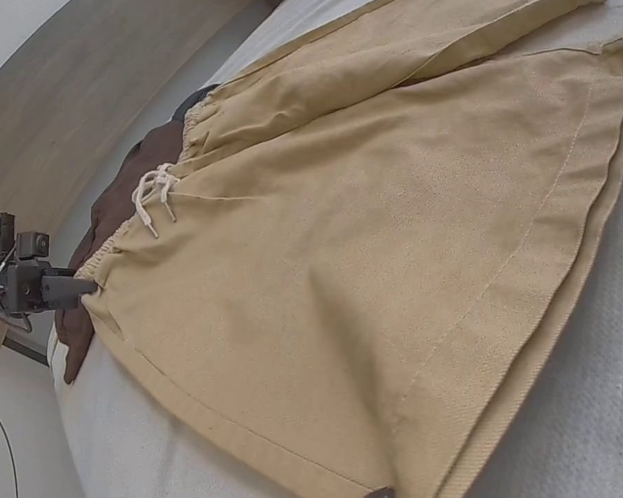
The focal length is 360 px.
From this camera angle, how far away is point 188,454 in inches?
7.19

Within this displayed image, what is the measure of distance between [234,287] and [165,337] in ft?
0.216

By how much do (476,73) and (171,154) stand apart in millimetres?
479

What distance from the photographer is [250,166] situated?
11.40 inches

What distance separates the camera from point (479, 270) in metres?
0.108

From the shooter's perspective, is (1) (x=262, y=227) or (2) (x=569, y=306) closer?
(2) (x=569, y=306)

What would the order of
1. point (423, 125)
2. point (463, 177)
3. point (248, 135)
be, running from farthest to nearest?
point (248, 135)
point (423, 125)
point (463, 177)

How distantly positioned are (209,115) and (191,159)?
0.072 m

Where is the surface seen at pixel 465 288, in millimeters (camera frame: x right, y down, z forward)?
(49, 12, 107)

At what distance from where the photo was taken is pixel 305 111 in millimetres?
271

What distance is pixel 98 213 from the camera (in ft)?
1.937

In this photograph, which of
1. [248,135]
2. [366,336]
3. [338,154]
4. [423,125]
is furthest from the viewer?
[248,135]

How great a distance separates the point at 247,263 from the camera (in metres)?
0.226

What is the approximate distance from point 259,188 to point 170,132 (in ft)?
1.328

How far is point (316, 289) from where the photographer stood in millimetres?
163

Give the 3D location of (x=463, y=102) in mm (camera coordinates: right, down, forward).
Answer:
(75, -78, 171)

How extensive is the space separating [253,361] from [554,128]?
0.555 feet

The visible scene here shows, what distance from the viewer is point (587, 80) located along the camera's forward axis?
0.122 m

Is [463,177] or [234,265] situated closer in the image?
[463,177]

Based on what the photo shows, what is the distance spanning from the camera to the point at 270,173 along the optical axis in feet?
0.894

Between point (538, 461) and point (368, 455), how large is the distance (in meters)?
0.053

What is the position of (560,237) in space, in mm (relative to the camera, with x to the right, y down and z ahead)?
(75, -6, 93)

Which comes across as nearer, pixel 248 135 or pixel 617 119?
pixel 617 119
